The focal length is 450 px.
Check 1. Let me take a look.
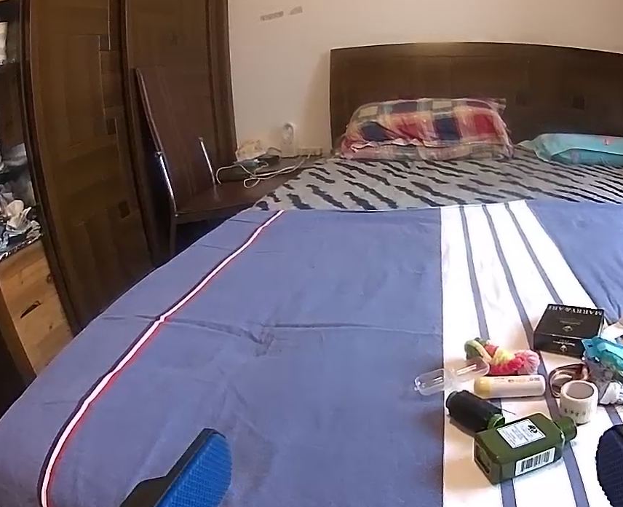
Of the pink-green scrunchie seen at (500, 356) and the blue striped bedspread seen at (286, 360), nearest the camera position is the pink-green scrunchie.
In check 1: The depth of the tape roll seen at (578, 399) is 12.7in.
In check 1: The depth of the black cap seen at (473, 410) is 13.0in.
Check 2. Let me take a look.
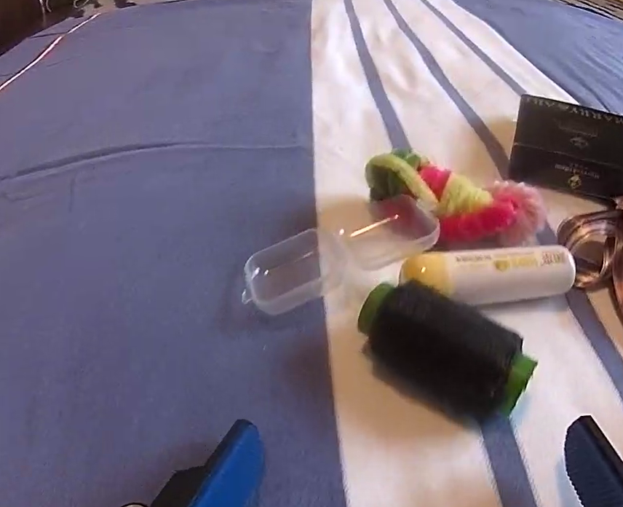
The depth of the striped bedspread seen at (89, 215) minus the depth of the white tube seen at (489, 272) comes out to 2.6in.
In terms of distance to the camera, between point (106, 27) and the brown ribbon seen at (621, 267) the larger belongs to point (106, 27).
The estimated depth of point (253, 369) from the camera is 5.5in.
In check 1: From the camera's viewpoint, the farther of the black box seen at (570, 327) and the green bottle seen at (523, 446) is the black box.
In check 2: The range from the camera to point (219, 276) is 6.8in.
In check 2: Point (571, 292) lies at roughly 6.1in from the camera.
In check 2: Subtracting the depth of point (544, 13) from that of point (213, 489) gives -18.5in.
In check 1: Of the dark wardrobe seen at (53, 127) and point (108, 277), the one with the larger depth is point (108, 277).
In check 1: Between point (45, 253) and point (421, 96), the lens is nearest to point (45, 253).
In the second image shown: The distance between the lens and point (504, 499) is 3.9in.
